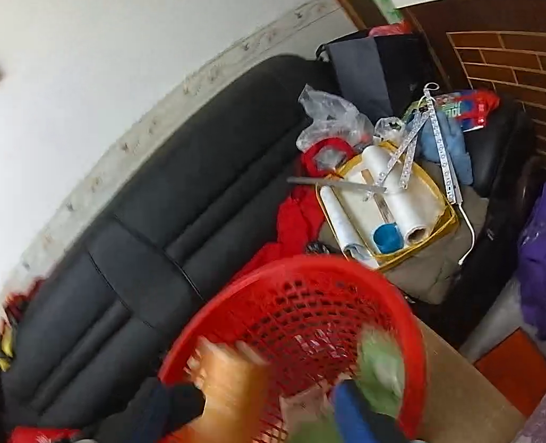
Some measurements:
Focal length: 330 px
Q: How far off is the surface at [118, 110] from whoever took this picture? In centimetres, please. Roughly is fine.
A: 103
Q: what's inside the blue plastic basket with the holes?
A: the basket with holes is red, not blue, and it has some blurry orange and green items in it
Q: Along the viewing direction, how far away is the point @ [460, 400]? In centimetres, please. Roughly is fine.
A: 24
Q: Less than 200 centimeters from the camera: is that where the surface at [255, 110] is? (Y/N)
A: Y
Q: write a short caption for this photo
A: a red basket in front of a cluttered black couch.
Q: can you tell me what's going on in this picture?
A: a tilted view of a black sofa with a yellow-rimmed tray of rolls, a measuring tape and other clutter on it, and a red plastic basket holding a few blurry items in front.
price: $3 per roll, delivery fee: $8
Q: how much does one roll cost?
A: $3 per roll
